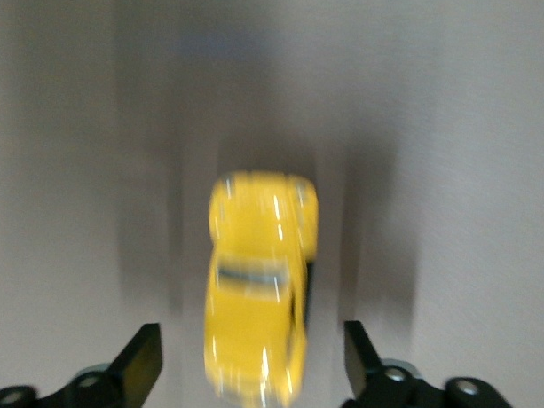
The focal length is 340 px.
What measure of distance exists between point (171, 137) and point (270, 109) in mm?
48

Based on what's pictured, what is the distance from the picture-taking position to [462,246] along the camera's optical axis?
14.3 centimetres

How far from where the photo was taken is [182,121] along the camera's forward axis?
15.9 centimetres

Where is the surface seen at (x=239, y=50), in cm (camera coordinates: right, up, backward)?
(-1.4, 6.7, -14.9)

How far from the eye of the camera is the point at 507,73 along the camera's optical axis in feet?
0.43

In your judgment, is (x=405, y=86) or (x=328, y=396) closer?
(x=405, y=86)

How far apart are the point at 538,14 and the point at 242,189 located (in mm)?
129

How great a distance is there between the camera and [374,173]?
14.6 centimetres

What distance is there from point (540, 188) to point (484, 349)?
7.3cm

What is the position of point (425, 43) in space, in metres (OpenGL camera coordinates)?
(0.061, 0.064, -0.135)

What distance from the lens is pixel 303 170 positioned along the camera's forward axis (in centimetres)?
15.2

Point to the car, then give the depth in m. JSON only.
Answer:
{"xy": [259, 296], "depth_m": 0.130}

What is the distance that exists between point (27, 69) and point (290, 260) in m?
0.16

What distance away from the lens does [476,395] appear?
9.3 centimetres

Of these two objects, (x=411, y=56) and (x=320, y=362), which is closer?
(x=411, y=56)

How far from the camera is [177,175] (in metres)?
0.16

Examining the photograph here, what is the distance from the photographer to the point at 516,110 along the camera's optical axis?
0.13m
